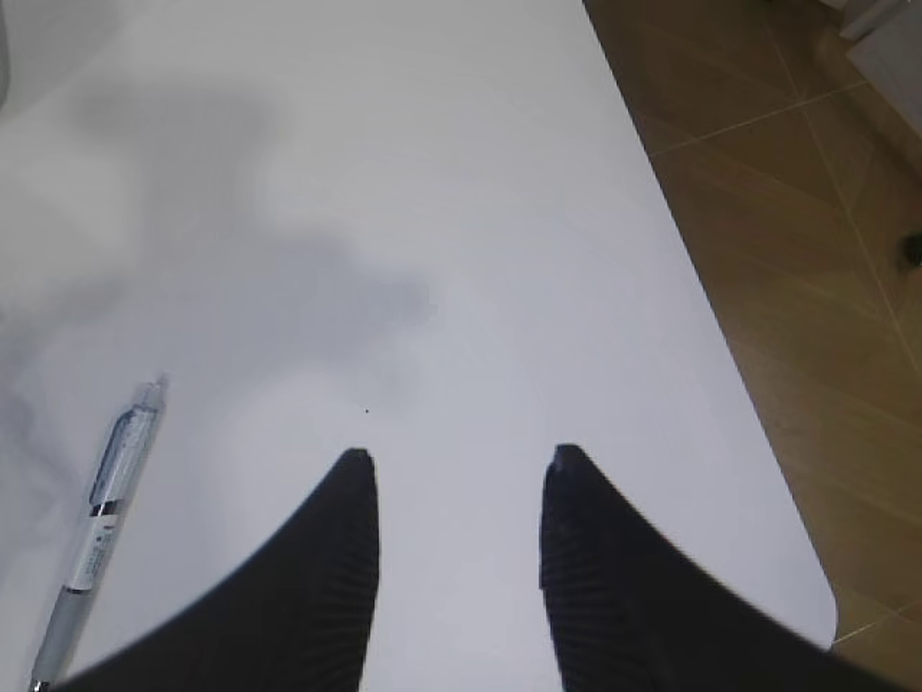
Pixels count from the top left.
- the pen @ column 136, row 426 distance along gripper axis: 0.183 m
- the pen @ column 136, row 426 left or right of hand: left
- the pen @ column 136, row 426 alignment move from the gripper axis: 0.145 m to the left and 0.108 m down
